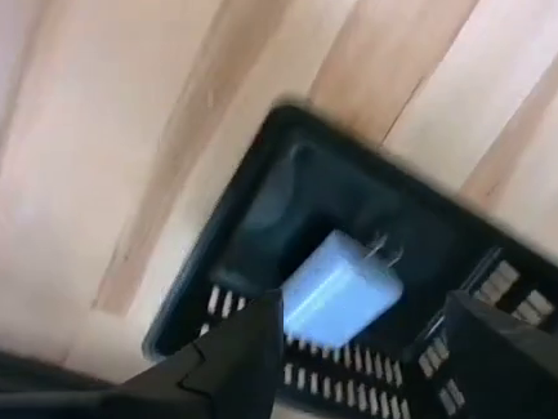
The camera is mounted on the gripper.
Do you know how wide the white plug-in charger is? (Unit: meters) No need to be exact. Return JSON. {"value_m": 0.05}
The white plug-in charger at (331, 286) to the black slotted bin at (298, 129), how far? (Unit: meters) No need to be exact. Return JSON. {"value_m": 0.07}
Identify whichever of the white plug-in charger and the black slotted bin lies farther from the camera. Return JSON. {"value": "white plug-in charger"}
